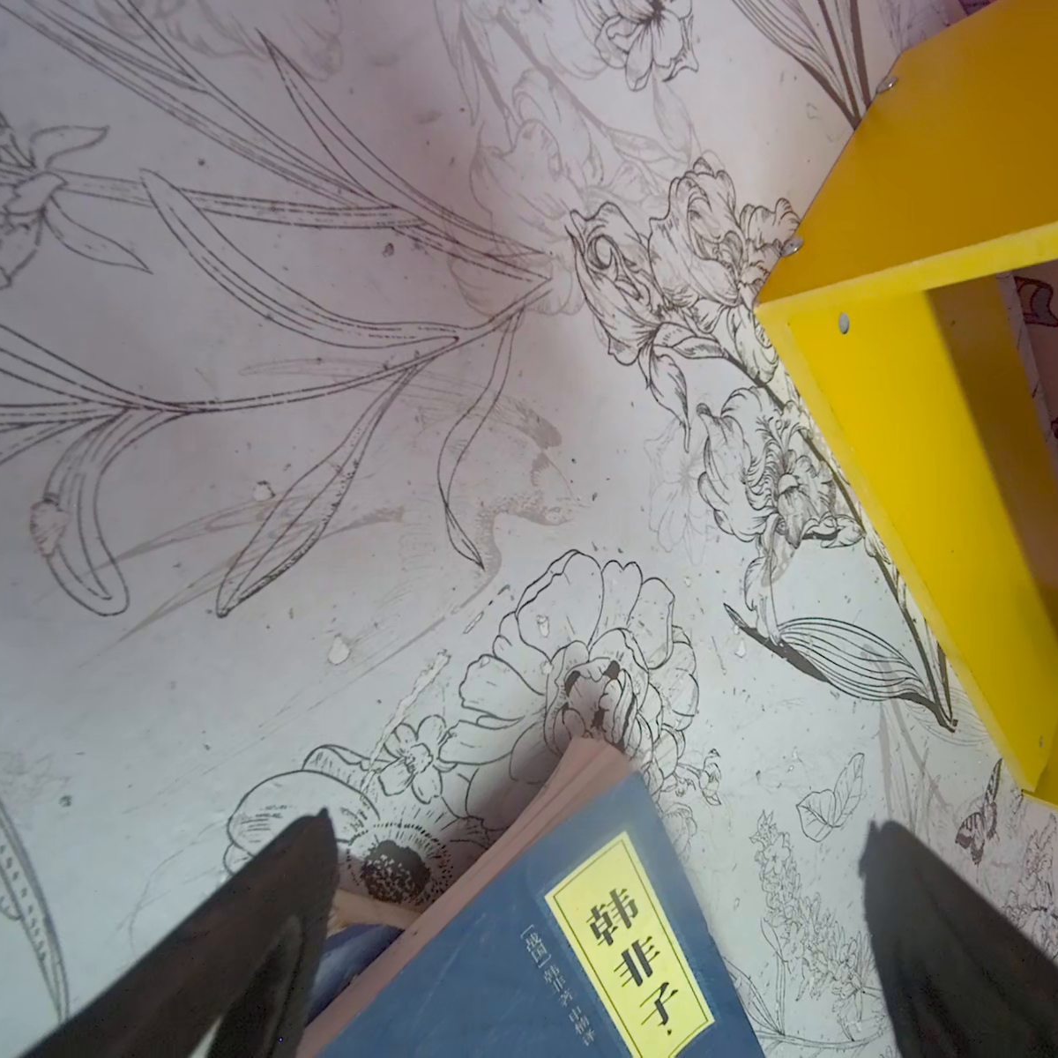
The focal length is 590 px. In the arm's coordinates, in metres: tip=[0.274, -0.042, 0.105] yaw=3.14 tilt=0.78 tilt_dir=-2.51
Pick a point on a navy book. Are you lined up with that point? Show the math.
Navy book: at (573, 964)
Spot straight below the gripper: (375, 698)
Offset right in the picture ~ 0.050 m
Offset up in the picture ~ -0.083 m
Picture right, in the arm's axes = (cos(yaw), sin(yaw)) = (cos(3.14), sin(3.14)) = (-1.000, 0.002)
Picture up, in the arm's axes = (-sin(yaw), cos(yaw)) = (-0.002, -1.000)
Move = offset right * picture right + offset up * picture up = 0.050 * (-1.000, 0.002) + (-0.083) * (-0.002, -1.000) = (-0.050, 0.083) m
New position = tip + move = (0.274, -0.042) + (-0.050, 0.083) = (0.224, 0.041) m
Length of the move = sqrt((-0.050)**2 + 0.083**2) = 0.097 m
Lined up (within 0.02 m)? 0.097 >= 0.02, so no
